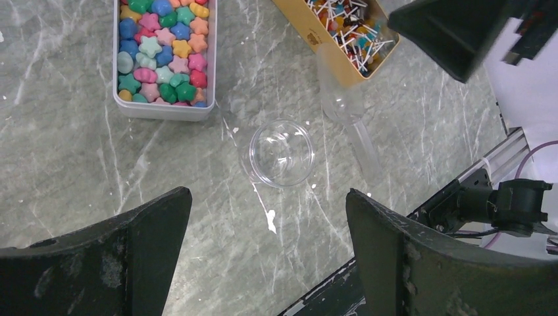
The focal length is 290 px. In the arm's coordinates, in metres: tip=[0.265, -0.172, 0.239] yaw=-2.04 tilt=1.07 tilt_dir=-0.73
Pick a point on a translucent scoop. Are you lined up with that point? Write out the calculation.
Translucent scoop: pixel (343, 108)
Spot straight below the gripper: (196, 193)
Error right in the image ≈ 0.222 m
Error up in the image ≈ 0.135 m
Image right, in the arm's axes = (cos(yaw), sin(yaw)) = (cos(-2.04), sin(-2.04)) = (-0.452, -0.892)
Image up, in the arm's axes = (-sin(yaw), cos(yaw)) = (0.892, -0.452)
Move = error right × image right + error up × image up = 0.222 × (-0.452, -0.892) + 0.135 × (0.892, -0.452) = (0.020, -0.259) m
Target = tip + move = (0.265, -0.172) + (0.020, -0.259) = (0.285, -0.431) m
Distance to move = √(0.020² + (-0.259)²) = 0.260 m
Lined up (within 0.02 m)? 0.260 ≥ 0.02, so no
